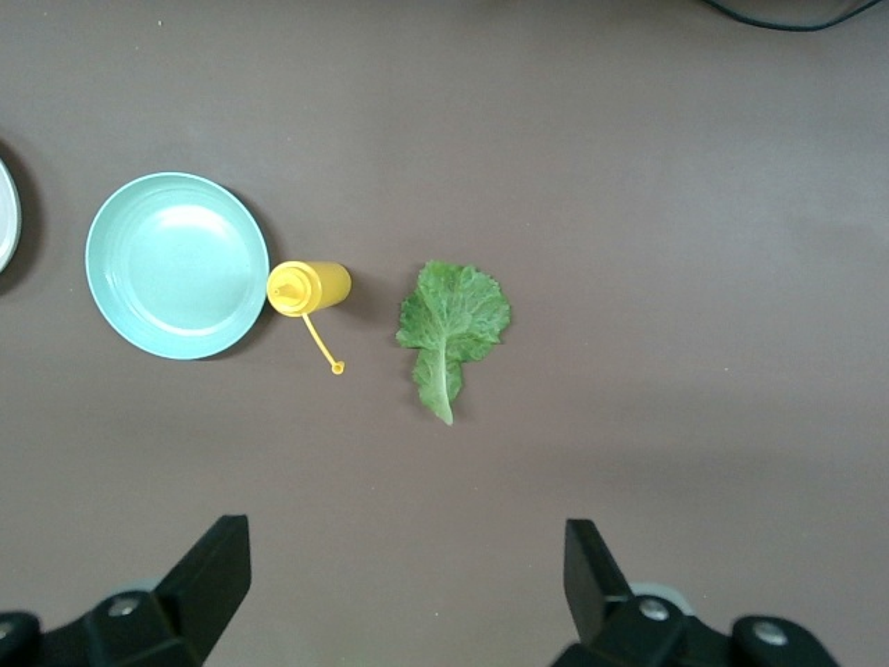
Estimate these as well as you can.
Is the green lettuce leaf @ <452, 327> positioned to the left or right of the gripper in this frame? right
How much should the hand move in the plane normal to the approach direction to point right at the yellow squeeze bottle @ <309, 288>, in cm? 10.2 left, then 6.6 up
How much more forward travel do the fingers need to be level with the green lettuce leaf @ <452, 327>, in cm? 42.3
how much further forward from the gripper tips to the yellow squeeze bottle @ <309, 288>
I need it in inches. 11.6
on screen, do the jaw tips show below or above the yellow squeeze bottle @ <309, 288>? below
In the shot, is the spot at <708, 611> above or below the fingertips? below
